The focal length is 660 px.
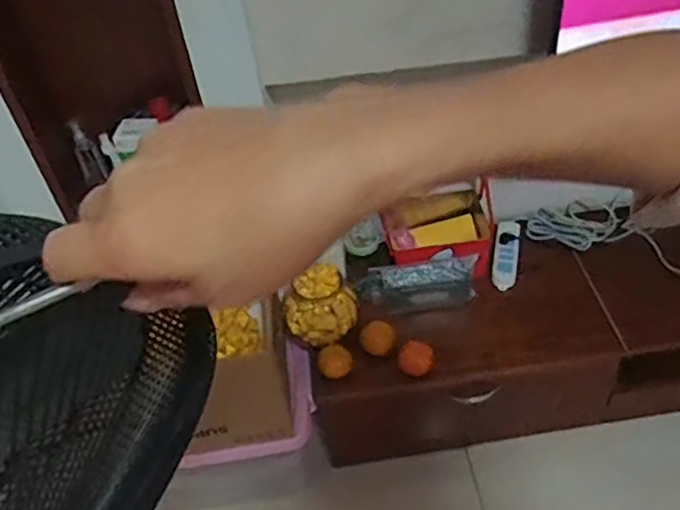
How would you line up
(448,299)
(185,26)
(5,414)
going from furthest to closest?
(448,299)
(185,26)
(5,414)

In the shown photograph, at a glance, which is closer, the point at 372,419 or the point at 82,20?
the point at 82,20

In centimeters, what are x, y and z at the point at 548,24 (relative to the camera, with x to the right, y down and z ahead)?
(34.0, -37.6, 106.8)

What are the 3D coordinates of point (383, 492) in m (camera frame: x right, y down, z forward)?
(0.097, 0.524, 1.452)

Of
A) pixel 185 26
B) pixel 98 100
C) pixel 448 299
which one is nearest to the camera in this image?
pixel 185 26

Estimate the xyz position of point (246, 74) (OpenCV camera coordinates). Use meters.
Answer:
(-0.153, -0.298, 1.115)

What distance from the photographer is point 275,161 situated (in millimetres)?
207

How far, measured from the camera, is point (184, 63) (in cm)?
110.3

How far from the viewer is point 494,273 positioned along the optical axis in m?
1.440

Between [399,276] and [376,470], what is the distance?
17.85 inches

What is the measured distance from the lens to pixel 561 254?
1.445 meters

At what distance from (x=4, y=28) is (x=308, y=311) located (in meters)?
0.737

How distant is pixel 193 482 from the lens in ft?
4.595

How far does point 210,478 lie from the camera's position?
1413mm

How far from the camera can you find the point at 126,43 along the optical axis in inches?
45.25

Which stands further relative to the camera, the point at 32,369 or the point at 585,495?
the point at 585,495

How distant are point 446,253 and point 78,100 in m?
0.762

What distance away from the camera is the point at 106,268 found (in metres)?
0.225

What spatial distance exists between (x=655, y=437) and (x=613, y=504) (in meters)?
0.164

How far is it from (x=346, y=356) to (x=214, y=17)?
2.180 ft

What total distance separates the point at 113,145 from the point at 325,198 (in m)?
1.181

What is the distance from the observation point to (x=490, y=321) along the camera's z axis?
1410 mm

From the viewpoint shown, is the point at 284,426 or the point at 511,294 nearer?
the point at 284,426
